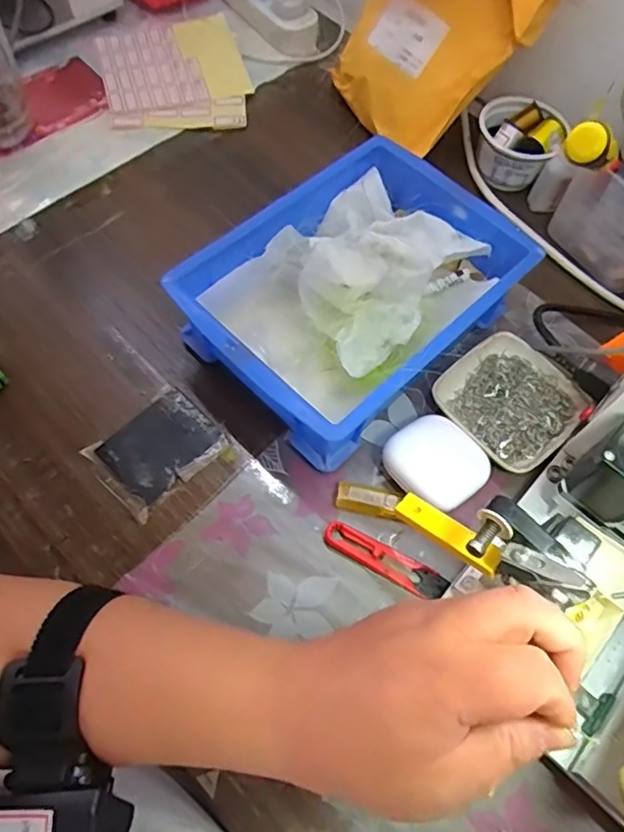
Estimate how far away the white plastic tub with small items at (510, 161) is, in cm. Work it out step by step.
Endpoints: (515, 95), (515, 192)
True size ≈ 9.4 cm
Size in the image = 192 - 95 = 97 px
Focal length ≈ 580 px
Depth = focal length · true size / size in the image = 580 · 9.4 / 97 = 56.2 cm
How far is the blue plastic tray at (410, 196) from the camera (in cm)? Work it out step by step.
Endpoints: (447, 176), (242, 382)
True size ≈ 23.0 cm
Size in the image = √((447 - 242)² + (382 - 176)²) = 291 px
Depth = focal length · true size / size in the image = 580 · 23.0 / 291 = 45.8 cm
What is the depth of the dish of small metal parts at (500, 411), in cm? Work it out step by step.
Endpoints: (465, 354), (559, 447)
True size ≈ 10.3 cm
Size in the image = √((559 - 465)² + (447 - 354)²) = 132 px
Depth = focal length · true size / size in the image = 580 · 10.3 / 132 = 45.3 cm
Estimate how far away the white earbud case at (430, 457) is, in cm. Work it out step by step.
Endpoints: (401, 428), (470, 497)
True size ≈ 7.1 cm
Size in the image = √((470 - 401)² + (497 - 428)²) = 98 px
Depth = focal length · true size / size in the image = 580 · 7.1 / 98 = 42.0 cm
